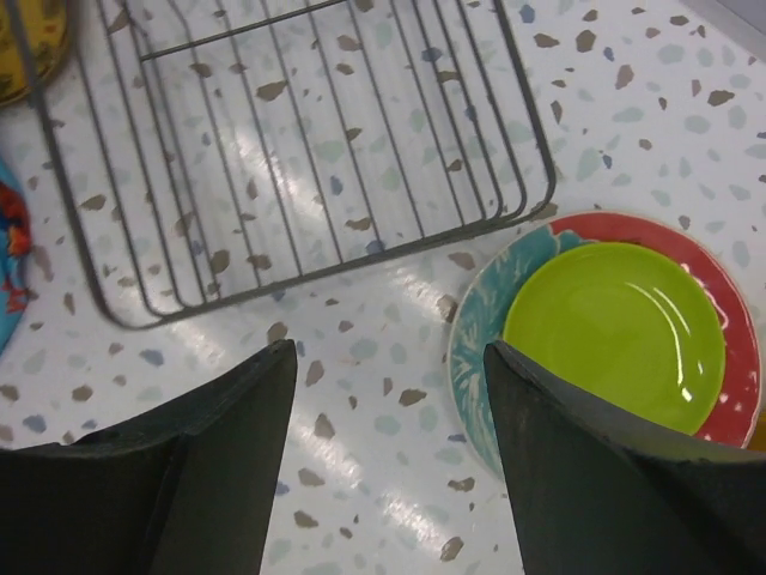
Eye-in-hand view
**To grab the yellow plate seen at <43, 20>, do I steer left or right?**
From what I can see, left.

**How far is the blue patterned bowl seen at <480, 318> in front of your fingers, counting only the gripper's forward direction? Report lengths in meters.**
That'd be 0.118m.

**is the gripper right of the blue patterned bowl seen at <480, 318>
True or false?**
False

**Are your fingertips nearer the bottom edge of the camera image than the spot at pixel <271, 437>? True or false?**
False.

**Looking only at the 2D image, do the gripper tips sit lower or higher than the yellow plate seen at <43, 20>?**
The gripper tips are lower in the 2D image.

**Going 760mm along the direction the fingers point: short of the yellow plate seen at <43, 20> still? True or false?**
False

